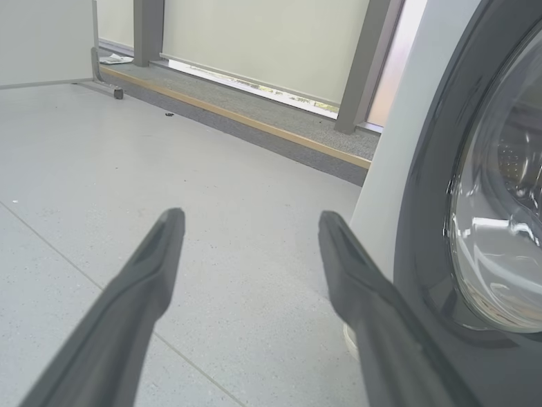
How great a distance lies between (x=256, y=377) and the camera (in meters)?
0.62

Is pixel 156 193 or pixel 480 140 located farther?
pixel 156 193

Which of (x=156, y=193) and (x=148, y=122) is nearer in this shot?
(x=156, y=193)

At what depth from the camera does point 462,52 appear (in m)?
0.45

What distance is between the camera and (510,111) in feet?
1.60

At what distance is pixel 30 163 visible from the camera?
110.8cm

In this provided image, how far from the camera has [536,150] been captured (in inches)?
19.77

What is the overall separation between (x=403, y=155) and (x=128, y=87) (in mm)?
1733

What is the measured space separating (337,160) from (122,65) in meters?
1.50

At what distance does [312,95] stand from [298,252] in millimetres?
1008

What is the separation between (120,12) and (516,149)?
2238 mm

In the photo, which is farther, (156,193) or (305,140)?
(305,140)

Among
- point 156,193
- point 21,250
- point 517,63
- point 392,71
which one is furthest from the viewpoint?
point 392,71

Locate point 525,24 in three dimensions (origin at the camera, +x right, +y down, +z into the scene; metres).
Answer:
(0.318, -0.223, 0.412)

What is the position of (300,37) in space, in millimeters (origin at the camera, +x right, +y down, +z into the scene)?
(137, -792, 1588)

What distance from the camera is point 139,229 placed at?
91.1 cm

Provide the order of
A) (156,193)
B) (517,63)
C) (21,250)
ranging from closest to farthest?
1. (517,63)
2. (21,250)
3. (156,193)

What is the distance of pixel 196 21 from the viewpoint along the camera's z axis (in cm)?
185.3

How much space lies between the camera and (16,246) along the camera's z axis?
77.3cm

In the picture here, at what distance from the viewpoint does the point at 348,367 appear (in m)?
0.67

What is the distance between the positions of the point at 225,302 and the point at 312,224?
1.449 feet

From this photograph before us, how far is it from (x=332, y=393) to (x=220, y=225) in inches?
20.90

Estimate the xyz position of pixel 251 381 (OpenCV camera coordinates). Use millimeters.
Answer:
(-36, 308, 610)
